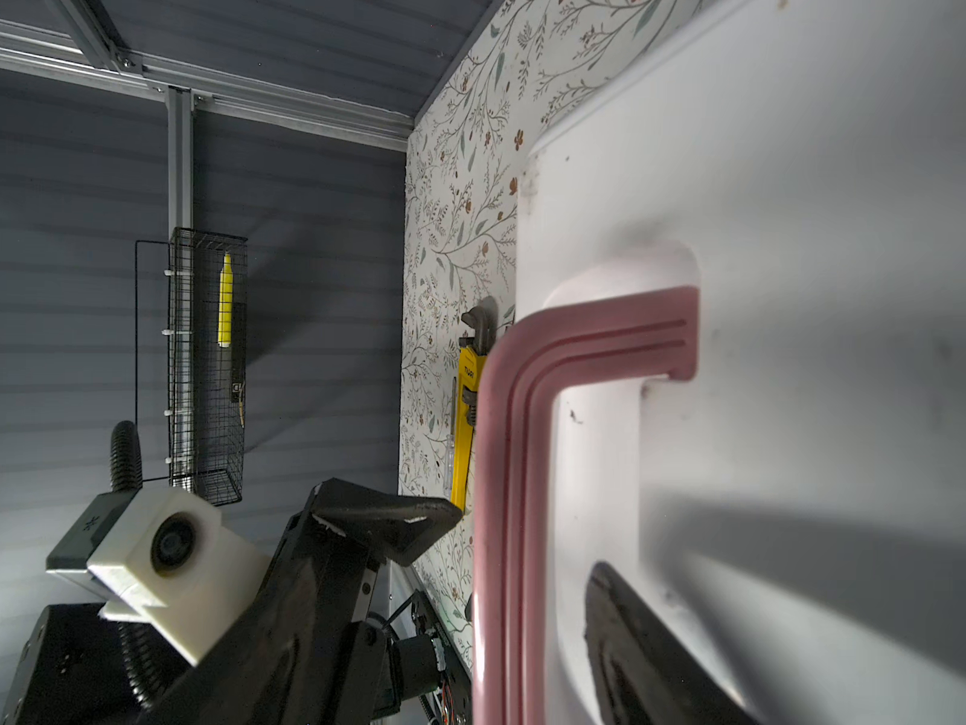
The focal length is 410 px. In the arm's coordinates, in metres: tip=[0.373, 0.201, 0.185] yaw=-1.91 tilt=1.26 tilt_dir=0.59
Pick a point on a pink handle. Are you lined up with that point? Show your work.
Pink handle: at (633, 336)
Spot straight below the gripper: (485, 578)
Error right in the picture ≈ 0.028 m
Error up in the picture ≈ 0.052 m
Picture right, in the arm's axes = (cos(yaw), sin(yaw)) = (cos(-1.91), sin(-1.91)) = (-0.333, -0.943)
Picture up, in the arm's axes = (-sin(yaw), cos(yaw)) = (0.943, -0.333)
Move = error right · picture right + error up · picture up = 0.028 · (-0.333, -0.943) + 0.052 · (0.943, -0.333) = (0.040, -0.044) m
Target = tip + move = (0.373, 0.201) + (0.040, -0.044) = (0.413, 0.157) m
Length of the move = √(0.040² + (-0.044)²) = 0.059 m
Lined up (within 0.02 m)? 0.059 ≥ 0.02, so no
